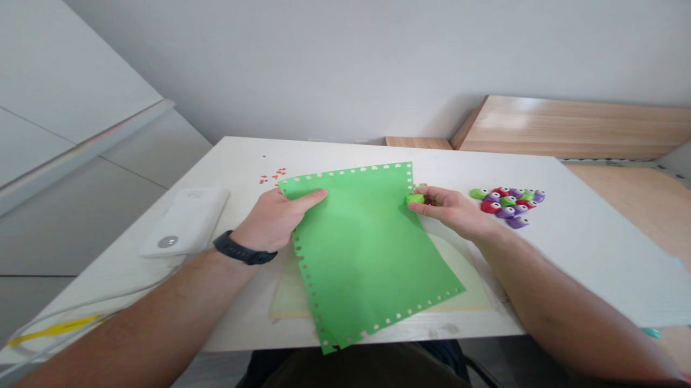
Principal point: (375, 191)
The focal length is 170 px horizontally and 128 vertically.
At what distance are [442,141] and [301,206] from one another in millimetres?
1074

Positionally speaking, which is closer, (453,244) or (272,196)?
(272,196)

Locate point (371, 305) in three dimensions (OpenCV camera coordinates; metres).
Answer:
(-0.005, 0.206, 0.229)

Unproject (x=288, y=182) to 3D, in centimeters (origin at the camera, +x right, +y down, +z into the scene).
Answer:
(-12.2, -1.8, 23.8)

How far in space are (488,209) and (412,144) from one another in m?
0.78

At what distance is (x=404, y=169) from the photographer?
27.4 centimetres

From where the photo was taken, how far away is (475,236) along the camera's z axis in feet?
0.77

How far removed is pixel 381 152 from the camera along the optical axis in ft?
1.55

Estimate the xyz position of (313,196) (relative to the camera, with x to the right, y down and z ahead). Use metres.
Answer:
(-0.087, 0.009, 0.239)

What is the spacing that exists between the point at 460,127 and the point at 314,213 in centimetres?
105.3

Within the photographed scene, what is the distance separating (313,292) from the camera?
22.8cm

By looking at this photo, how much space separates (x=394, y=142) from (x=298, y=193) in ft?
2.82

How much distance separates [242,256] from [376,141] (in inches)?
38.21

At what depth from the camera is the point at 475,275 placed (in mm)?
271

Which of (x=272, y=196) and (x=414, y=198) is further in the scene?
(x=414, y=198)

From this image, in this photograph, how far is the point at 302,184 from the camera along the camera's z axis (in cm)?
25.0

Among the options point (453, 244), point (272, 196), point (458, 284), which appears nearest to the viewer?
point (272, 196)

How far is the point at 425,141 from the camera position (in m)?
1.03

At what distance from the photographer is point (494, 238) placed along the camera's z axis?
22.3 centimetres

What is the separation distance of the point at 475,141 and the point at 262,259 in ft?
5.01

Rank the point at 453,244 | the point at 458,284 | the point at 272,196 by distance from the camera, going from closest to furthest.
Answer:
the point at 272,196
the point at 458,284
the point at 453,244

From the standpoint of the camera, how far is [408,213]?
30.8cm

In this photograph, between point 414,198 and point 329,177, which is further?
point 414,198
